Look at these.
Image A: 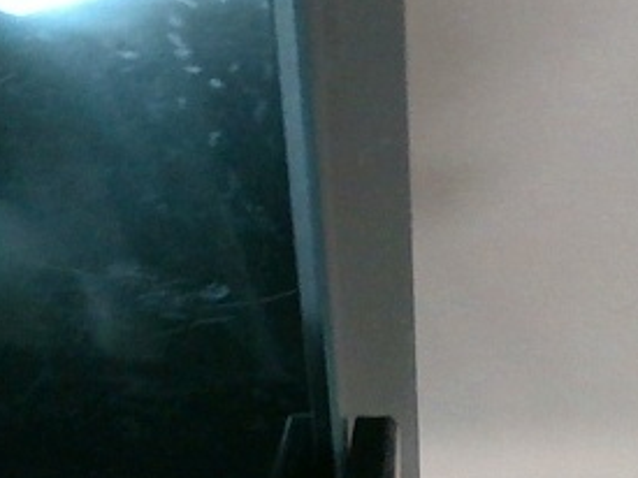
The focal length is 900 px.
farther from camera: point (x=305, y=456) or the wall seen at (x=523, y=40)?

The wall seen at (x=523, y=40).

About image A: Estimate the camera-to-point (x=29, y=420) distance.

26.7 cm.

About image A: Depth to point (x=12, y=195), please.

23.6 cm.

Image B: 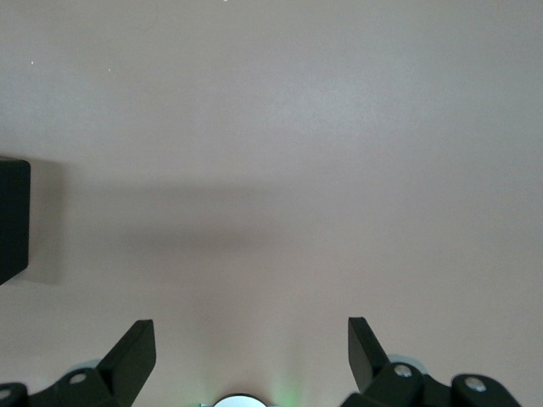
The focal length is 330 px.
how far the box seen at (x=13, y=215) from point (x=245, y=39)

52.0 cm.

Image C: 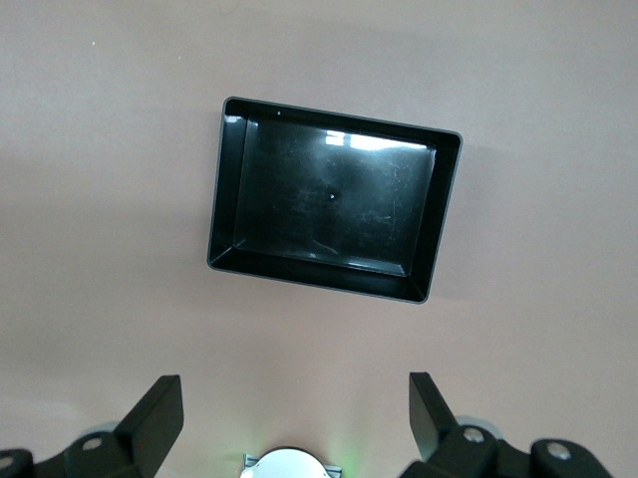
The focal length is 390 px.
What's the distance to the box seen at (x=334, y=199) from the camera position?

62.4 cm.

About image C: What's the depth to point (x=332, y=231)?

63.4 cm.

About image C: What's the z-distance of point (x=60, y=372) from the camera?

72.2 cm.

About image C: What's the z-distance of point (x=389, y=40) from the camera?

57.2 cm.

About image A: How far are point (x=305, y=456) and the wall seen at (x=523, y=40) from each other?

14.4 cm.

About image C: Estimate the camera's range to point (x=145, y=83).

60.9 cm.

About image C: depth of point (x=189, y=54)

59.6 cm.

